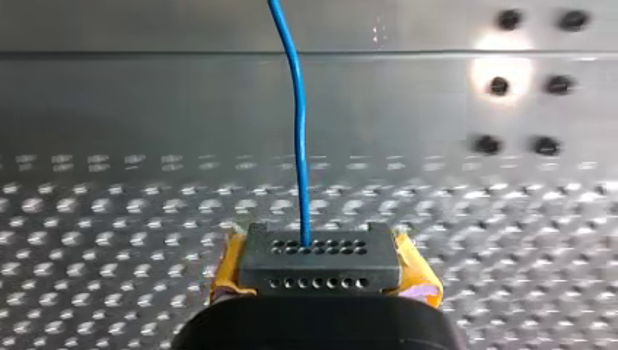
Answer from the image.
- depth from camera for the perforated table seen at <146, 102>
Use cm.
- 22.7 centimeters.
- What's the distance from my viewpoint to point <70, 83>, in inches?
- 8.9 inches.
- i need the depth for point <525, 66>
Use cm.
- 21.6 centimeters.
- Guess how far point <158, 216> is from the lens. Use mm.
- 247 millimeters.
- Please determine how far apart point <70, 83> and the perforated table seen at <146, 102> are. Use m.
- 0.039 meters.
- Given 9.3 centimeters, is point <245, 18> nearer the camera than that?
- No.
